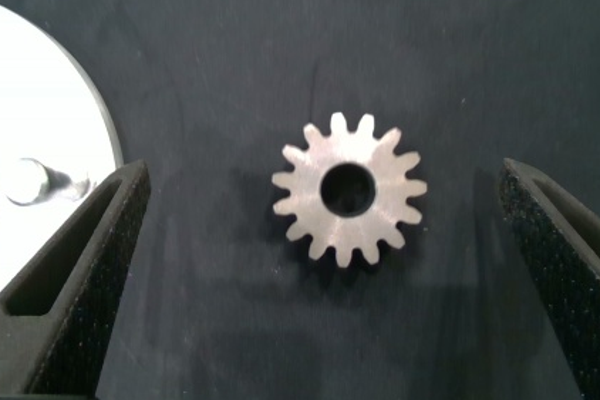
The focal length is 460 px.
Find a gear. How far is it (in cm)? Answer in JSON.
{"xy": [364, 167], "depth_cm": 12.9}
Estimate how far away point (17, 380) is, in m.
0.07
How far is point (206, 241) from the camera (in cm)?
15.7
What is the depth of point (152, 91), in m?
0.16
